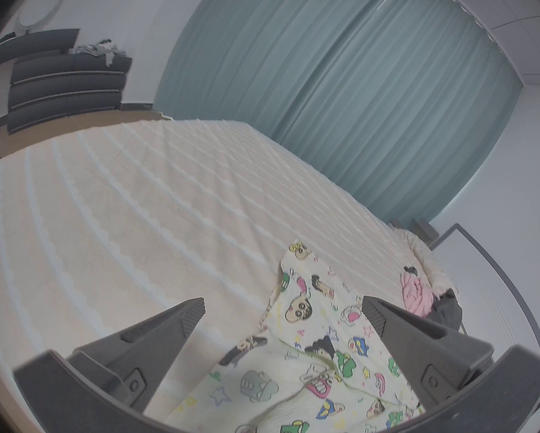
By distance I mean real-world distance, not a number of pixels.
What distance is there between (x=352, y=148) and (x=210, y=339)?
149.9 cm

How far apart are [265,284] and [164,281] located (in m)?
0.150

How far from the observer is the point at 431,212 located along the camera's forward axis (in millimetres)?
1322

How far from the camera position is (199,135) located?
573mm

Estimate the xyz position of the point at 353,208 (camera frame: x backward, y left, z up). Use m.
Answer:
(-0.906, -0.481, 0.047)

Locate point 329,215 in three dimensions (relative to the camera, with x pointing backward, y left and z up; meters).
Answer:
(-0.626, -0.230, 0.005)

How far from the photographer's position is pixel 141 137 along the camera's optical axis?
0.379m

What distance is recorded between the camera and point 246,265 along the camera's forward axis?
27.1cm

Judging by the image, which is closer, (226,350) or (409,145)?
(226,350)

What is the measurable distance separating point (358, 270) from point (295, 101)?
1.345 m

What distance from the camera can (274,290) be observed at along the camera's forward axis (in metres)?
0.257

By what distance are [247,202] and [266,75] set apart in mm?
1366

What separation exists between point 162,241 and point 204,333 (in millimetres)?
142

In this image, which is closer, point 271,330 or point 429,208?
point 271,330

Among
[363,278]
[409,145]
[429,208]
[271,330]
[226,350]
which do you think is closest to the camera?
[226,350]

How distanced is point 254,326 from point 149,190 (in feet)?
0.963

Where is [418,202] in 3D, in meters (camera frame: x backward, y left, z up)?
(-1.316, -1.478, 0.142)

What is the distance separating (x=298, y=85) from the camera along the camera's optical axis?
1.138 metres

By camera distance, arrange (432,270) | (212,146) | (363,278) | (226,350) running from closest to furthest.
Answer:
(226,350) → (363,278) → (212,146) → (432,270)

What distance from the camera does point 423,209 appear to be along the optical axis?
52.62 inches

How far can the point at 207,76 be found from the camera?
127.1 cm

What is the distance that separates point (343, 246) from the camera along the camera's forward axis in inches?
19.50

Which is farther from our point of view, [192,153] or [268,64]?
[268,64]
